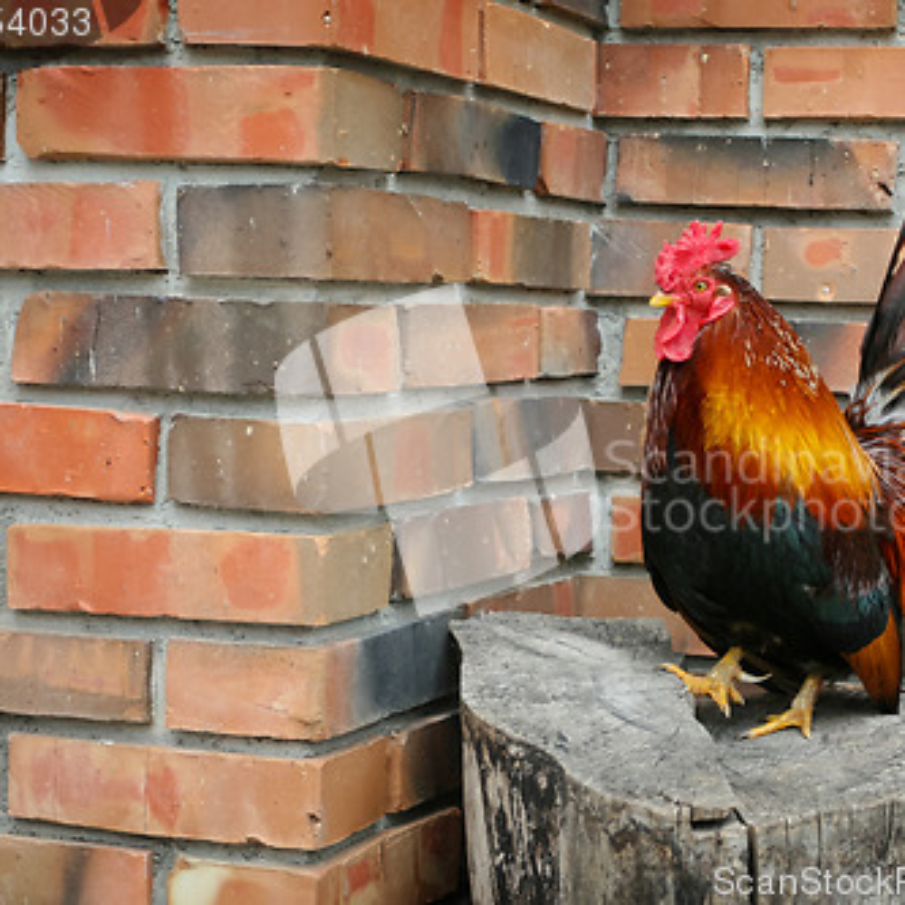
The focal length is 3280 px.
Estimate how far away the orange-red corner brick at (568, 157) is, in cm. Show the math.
Opposite edges: (572, 125), (572, 200)
True size: about 5.5 cm
Size in the image = 200 - 125 = 75 px
Distance from the camera = focal length * true size / size in the image = 3280 * 5.5 / 75 = 240.5 cm
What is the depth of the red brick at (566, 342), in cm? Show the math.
Opposite edges: (569, 307), (569, 377)
True size: about 5.2 cm
Size in the image = 377 - 307 = 70 px
Distance from the camera = focal length * true size / size in the image = 3280 * 5.2 / 70 = 243.7 cm
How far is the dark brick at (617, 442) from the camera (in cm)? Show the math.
Opposite edges: (613, 401), (613, 475)
True size: about 5.6 cm
Size in the image = 475 - 401 = 74 px
Distance from the camera = focal length * true size / size in the image = 3280 * 5.6 / 74 = 248.2 cm
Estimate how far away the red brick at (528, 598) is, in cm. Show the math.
Opposite edges: (463, 606), (578, 606)
True size: about 8.5 cm
Size in the image = 578 - 463 = 115 px
Distance from the camera = focal length * true size / size in the image = 3280 * 8.5 / 115 = 242.4 cm
